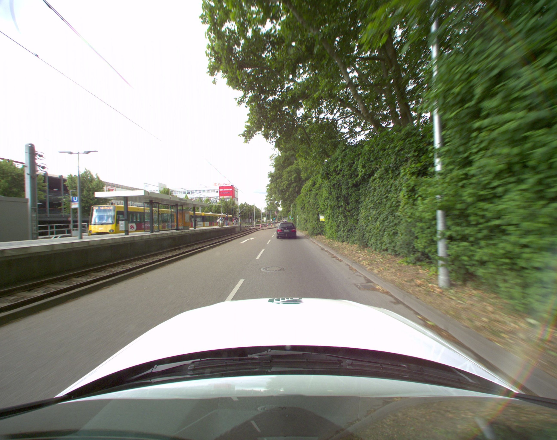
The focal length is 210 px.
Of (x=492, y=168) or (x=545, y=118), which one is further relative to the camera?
(x=492, y=168)

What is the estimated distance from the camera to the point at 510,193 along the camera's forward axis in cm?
254

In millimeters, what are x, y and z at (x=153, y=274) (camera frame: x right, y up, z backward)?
(-3834, -1642, -6177)

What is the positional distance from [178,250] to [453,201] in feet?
44.9

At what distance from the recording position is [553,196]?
7.73 ft

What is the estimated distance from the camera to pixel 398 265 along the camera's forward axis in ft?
19.0

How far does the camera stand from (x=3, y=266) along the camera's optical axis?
20.0ft

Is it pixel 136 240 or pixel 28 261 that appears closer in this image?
pixel 28 261

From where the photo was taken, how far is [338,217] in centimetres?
1109

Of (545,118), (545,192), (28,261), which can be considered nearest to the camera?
(545,118)

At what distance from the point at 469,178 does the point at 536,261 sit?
4.69ft

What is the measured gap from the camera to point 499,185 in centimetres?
285

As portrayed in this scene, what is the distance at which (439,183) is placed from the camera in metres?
3.35

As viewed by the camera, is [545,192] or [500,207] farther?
[500,207]

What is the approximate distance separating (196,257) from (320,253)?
5678 mm

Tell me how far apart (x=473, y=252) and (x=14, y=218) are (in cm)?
2067

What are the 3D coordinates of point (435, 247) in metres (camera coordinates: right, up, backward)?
(3.12, -0.58, -4.24)

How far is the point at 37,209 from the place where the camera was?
543 inches

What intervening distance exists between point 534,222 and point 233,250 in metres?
10.7

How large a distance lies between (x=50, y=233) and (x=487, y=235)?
2543 centimetres

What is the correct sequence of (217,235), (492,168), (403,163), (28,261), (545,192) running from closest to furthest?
(545,192), (492,168), (403,163), (28,261), (217,235)

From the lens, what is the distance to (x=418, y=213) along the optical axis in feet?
13.0

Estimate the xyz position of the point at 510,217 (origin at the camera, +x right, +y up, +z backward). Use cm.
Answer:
(272, 1, -249)
